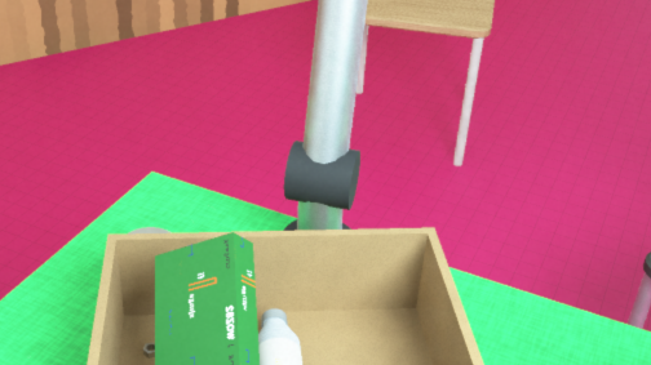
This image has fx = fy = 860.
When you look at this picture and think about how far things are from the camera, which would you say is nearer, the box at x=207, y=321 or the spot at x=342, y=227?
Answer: The box at x=207, y=321.
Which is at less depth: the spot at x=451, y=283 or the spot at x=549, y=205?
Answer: The spot at x=451, y=283.
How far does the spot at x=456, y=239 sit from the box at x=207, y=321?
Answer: 1.63 m.
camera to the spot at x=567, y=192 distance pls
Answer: 2.61 m.
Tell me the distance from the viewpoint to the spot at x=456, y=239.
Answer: 2.39 m.
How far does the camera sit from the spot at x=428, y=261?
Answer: 1.01 m.
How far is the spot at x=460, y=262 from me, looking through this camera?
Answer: 2.30 m.
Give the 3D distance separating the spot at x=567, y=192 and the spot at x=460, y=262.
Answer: 0.51 m.
